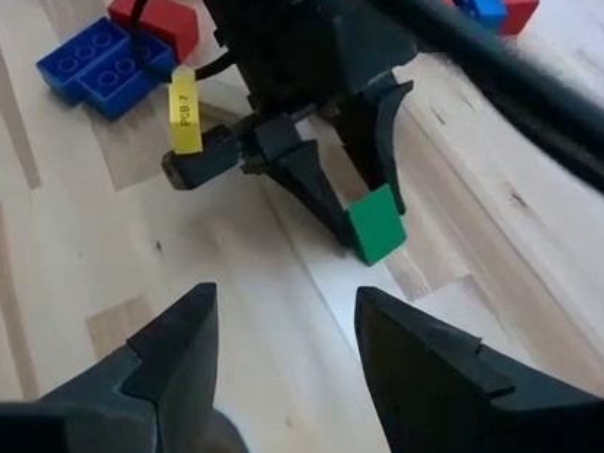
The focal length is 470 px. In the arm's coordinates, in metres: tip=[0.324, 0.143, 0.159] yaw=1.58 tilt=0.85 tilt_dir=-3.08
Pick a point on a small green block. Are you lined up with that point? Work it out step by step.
Small green block: pixel (375, 219)
Where the gripper would land if it went straight down: (287, 399)
Gap right in the image ≈ 0.056 m
Gap up in the image ≈ 0.098 m
Image right, in the arm's axes = (cos(yaw), sin(yaw)) = (cos(1.58), sin(1.58)) = (-0.009, 1.000)
Image up, in the arm's axes = (-sin(yaw), cos(yaw)) = (-1.000, -0.009)
Move = gap right × image right + gap up × image up = 0.056 × (-0.009, 1.000) + 0.098 × (-1.000, -0.009) = (-0.099, 0.055) m
Target = tip + move = (0.324, 0.143) + (-0.099, 0.055) = (0.225, 0.198) m
Length of the move = √((-0.099)² + 0.055²) = 0.113 m
Lined up (within 0.02 m)? 0.113 ≥ 0.02, so no
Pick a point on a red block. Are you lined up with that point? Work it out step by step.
Red block: pixel (169, 18)
Where the gripper would land if it went straight down: (287, 399)
Gap right in the image ≈ -0.076 m
Gap up in the image ≈ 0.256 m
Image right, in the arm's axes = (cos(yaw), sin(yaw)) = (cos(1.58), sin(1.58)) = (-0.009, 1.000)
Image up, in the arm's axes = (-sin(yaw), cos(yaw)) = (-1.000, -0.009)
Move = gap right × image right + gap up × image up = -0.076 × (-0.009, 1.000) + 0.256 × (-1.000, -0.009) = (-0.255, -0.078) m
Target = tip + move = (0.324, 0.143) + (-0.255, -0.078) = (0.069, 0.065) m
Length of the move = √((-0.255)² + (-0.078)²) = 0.267 m
Lined up (within 0.02 m)? 0.267 ≥ 0.02, so no
